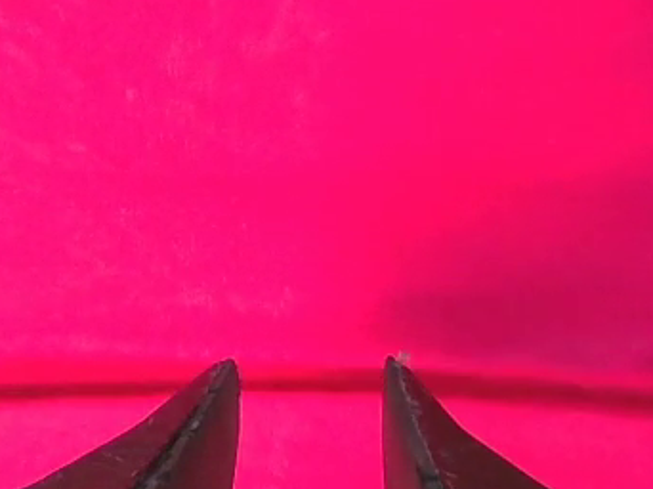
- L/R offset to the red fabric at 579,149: right by 2.3 inches
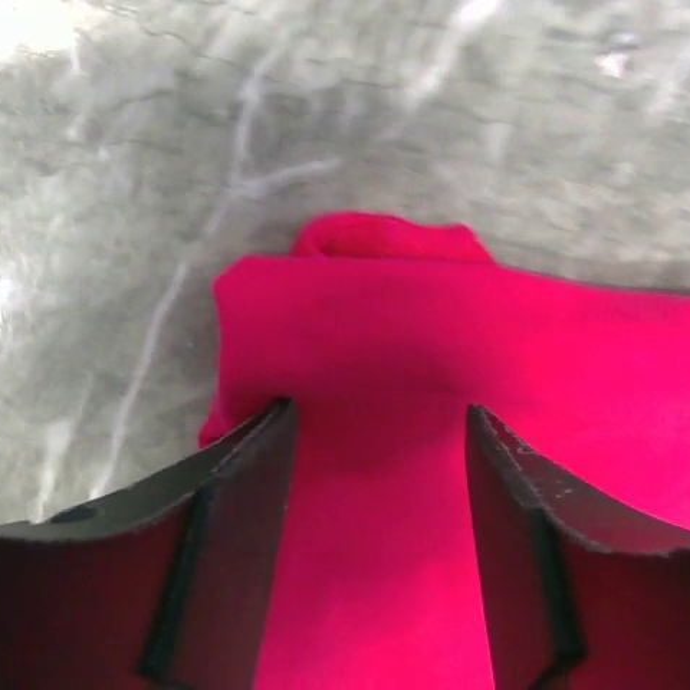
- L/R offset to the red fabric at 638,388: right by 3.5 inches
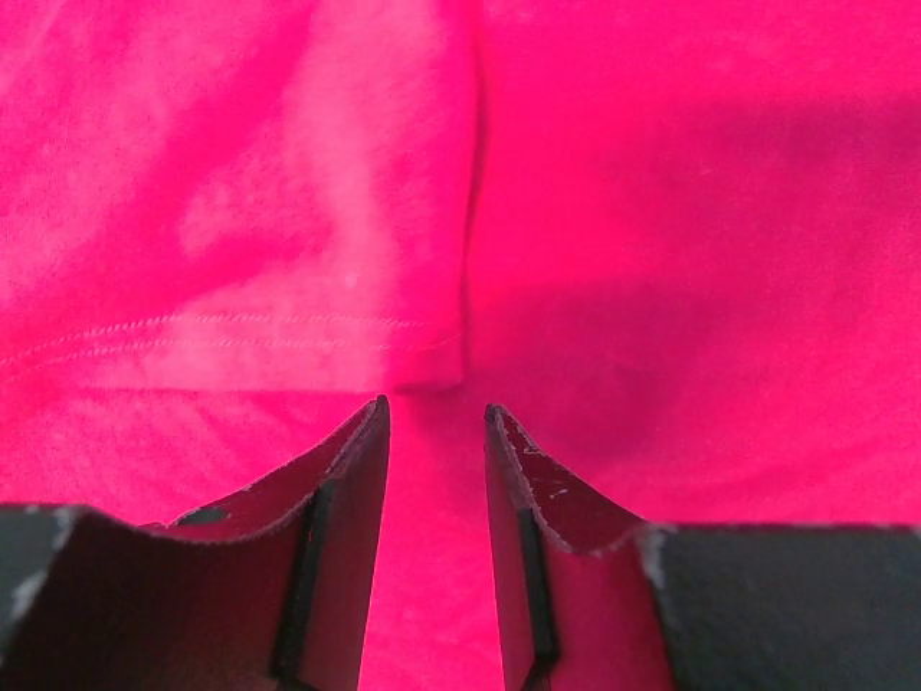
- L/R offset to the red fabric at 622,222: right by 1.9 inches
